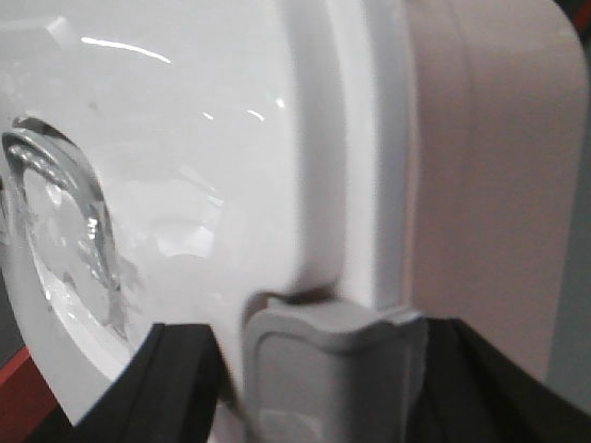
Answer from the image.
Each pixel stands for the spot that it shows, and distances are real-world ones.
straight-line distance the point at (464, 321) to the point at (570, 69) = 52 millimeters.
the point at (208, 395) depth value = 98 millimeters.
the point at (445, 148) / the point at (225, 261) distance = 46 millimeters.
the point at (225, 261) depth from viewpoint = 104 millimeters.
